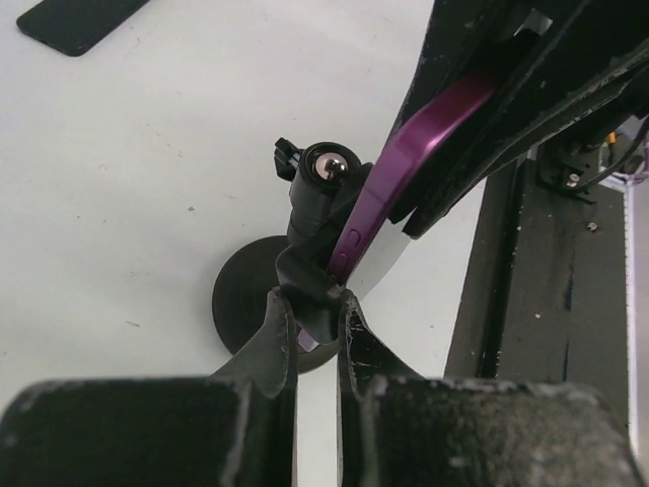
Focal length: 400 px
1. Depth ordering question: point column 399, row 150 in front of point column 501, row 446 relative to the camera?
No.
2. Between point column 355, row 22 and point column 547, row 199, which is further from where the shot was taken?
Point column 355, row 22.
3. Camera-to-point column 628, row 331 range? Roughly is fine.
14 inches.
